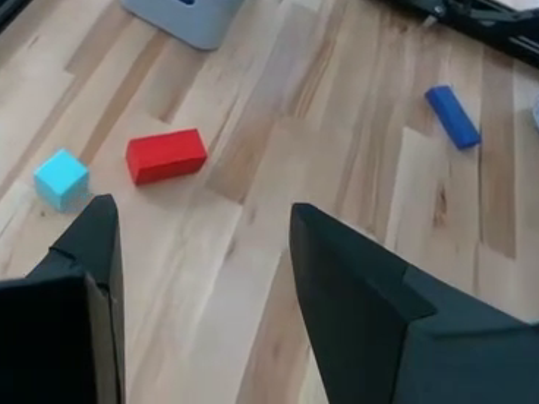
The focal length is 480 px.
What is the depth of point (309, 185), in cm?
44.1
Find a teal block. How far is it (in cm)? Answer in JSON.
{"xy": [62, 176], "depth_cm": 35.7}
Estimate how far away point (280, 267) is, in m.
0.392
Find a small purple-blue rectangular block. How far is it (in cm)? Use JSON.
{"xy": [440, 95], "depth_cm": 52.9}
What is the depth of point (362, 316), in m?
0.071
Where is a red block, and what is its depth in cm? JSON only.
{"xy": [166, 155], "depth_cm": 38.8}
